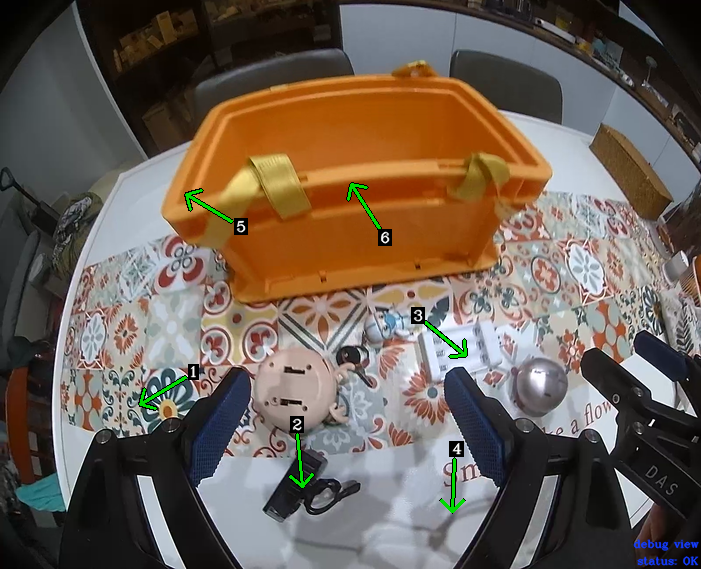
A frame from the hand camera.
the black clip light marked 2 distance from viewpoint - 6.9 in
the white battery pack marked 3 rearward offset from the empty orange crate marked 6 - 3.3 in
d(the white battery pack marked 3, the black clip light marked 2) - 7.3 in
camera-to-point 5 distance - 6.5 in
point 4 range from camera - 7.0 in
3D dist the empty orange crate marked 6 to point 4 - 11.1 in
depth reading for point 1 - 9.1 in
